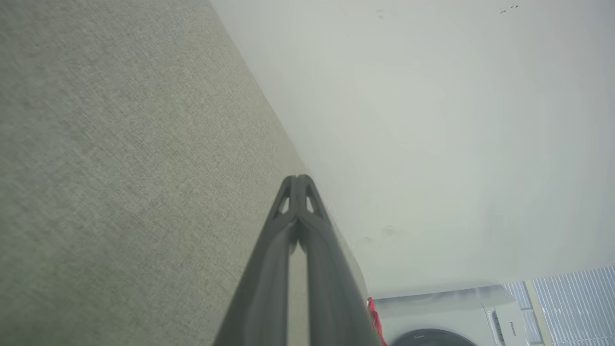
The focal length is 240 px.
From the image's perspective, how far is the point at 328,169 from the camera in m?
0.771

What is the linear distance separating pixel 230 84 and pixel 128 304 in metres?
0.247

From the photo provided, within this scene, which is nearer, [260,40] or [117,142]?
[117,142]

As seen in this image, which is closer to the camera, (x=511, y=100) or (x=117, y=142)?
(x=117, y=142)

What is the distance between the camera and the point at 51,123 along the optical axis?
0.121m

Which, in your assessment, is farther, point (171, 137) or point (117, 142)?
point (171, 137)

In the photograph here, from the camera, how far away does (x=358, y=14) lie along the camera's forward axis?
0.516m

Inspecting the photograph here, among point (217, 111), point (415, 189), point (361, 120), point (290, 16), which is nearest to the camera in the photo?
point (217, 111)

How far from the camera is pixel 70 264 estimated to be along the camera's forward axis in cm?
11.5

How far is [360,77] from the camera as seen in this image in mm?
594

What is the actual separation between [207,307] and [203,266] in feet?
0.103

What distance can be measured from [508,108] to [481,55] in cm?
17.4

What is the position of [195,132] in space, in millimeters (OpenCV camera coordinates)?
(-103, -30, 216)

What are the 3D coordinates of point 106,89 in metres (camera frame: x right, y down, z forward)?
(-0.136, -0.051, 0.153)

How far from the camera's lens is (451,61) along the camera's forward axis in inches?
21.77

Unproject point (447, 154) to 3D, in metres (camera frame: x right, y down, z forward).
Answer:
(0.419, -0.031, 0.699)

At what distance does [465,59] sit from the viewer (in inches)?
21.52

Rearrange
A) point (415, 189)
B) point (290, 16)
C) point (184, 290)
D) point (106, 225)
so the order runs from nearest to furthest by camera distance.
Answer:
1. point (106, 225)
2. point (184, 290)
3. point (290, 16)
4. point (415, 189)

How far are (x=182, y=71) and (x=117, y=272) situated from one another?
0.586 ft

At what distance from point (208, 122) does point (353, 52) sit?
1.477 feet

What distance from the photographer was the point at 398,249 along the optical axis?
972mm

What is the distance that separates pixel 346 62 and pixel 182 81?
1.481ft

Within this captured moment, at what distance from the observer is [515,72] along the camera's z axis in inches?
21.75
